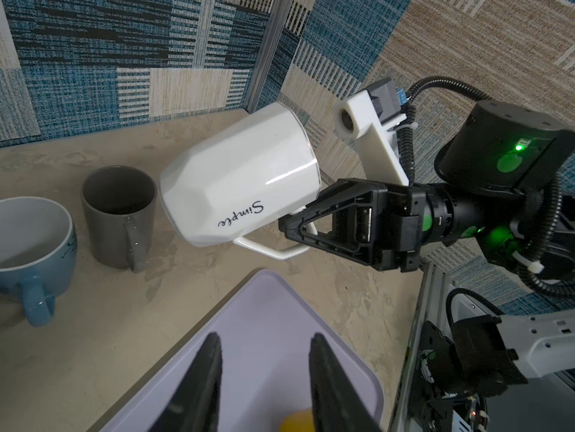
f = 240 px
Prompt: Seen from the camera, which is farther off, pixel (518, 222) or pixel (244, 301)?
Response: pixel (244, 301)

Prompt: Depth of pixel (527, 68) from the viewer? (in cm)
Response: 46.7

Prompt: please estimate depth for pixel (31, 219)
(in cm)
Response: 25.2

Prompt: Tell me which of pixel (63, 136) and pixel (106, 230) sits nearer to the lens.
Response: pixel (106, 230)

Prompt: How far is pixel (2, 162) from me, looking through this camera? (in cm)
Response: 34.7

